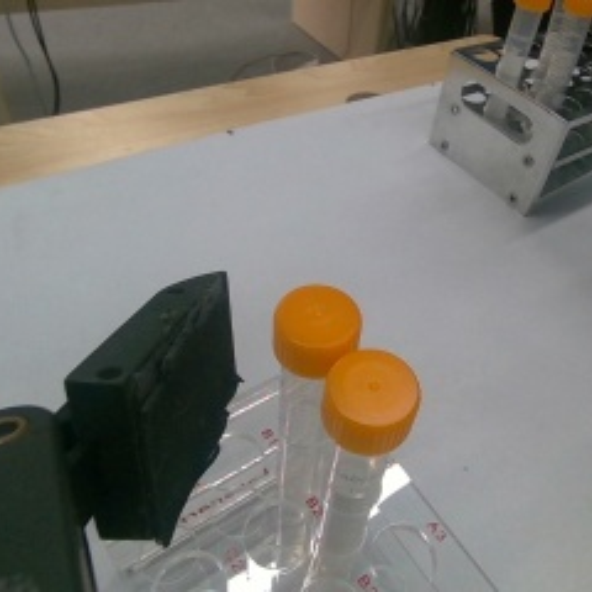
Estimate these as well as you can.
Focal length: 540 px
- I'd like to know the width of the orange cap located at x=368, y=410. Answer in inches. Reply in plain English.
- The true width of the orange cap located at x=368, y=410 is 0.8 in.
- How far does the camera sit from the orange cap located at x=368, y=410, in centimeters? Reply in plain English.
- The camera is separated from the orange cap located at x=368, y=410 by 10.9 cm.
